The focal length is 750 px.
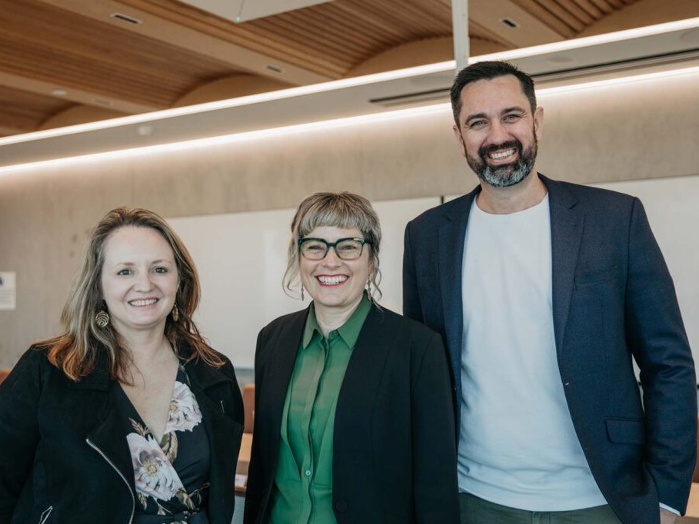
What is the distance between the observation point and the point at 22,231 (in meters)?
8.87

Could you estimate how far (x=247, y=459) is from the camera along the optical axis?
3.93 metres

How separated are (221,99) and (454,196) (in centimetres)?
208

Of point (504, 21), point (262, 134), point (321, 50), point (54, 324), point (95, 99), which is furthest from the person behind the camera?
point (54, 324)

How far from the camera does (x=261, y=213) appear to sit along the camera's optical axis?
719 centimetres

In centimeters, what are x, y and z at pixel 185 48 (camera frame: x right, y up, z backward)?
(-101, 132, -458)

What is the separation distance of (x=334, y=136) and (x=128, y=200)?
2.62m

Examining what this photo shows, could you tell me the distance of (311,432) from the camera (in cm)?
196

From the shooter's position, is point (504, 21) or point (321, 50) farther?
point (321, 50)

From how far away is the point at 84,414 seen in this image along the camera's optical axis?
6.13ft

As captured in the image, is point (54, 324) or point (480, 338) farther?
point (54, 324)

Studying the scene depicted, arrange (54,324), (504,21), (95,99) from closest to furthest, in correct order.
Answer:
(504,21) → (95,99) → (54,324)

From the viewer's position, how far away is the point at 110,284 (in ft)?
6.61

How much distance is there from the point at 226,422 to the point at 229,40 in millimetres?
3035

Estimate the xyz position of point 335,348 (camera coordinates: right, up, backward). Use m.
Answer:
(-0.04, -0.24, -2.08)

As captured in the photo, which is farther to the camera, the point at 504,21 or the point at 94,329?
the point at 504,21

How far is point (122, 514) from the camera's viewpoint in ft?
5.99

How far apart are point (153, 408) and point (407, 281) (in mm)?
873

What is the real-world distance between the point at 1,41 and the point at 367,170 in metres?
3.16

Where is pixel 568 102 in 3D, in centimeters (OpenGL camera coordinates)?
(169, 123, -581)

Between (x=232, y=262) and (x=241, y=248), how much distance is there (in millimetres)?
169

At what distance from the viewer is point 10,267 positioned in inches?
352

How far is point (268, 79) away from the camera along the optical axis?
5.84 m
